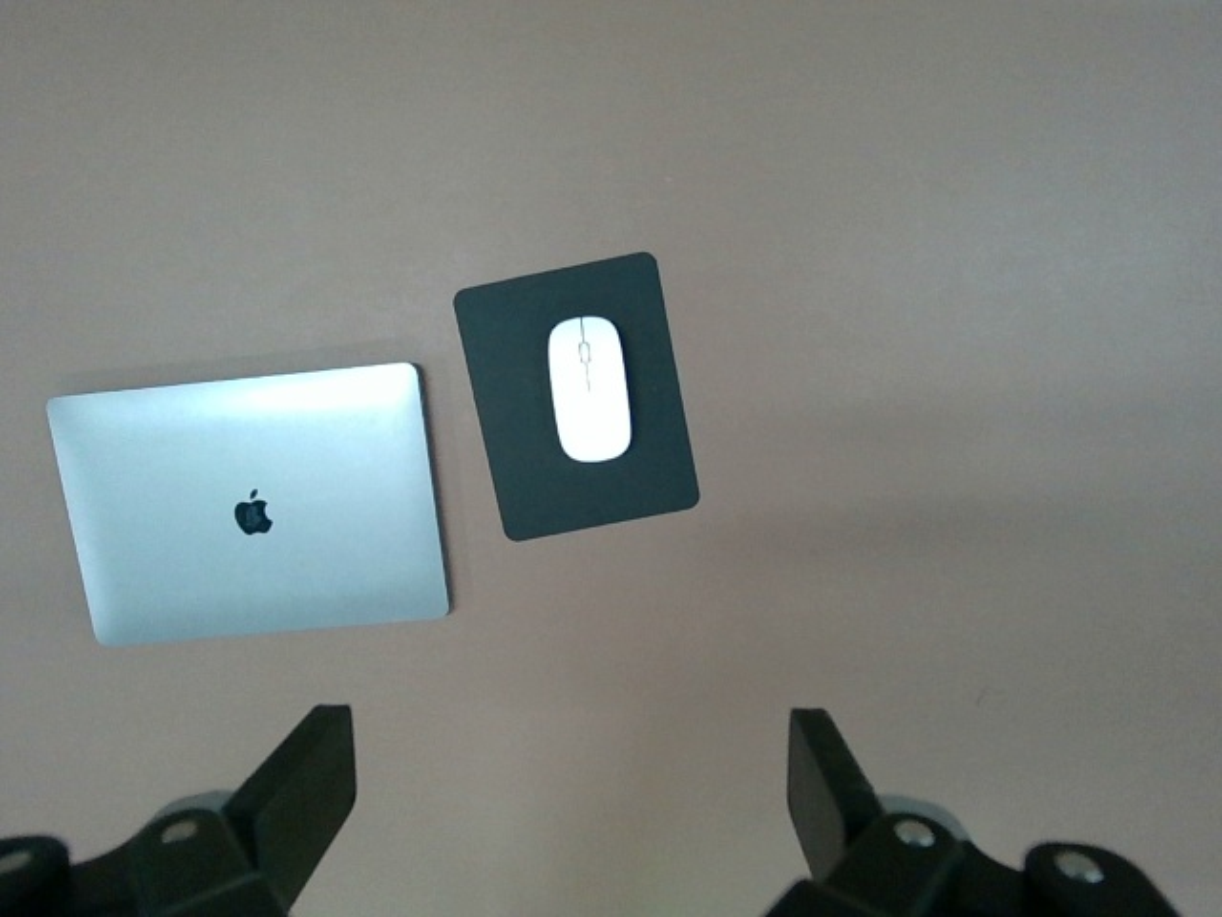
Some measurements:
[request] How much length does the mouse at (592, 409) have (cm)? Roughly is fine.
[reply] 11 centimeters
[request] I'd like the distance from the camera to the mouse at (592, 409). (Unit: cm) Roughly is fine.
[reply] 58 centimeters
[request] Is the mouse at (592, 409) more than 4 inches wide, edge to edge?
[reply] no
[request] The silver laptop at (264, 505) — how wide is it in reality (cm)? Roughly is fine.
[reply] 21 centimeters
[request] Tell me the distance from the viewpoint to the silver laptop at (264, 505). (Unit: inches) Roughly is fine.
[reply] 24 inches
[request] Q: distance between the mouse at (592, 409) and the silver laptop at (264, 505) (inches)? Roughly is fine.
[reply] 11 inches
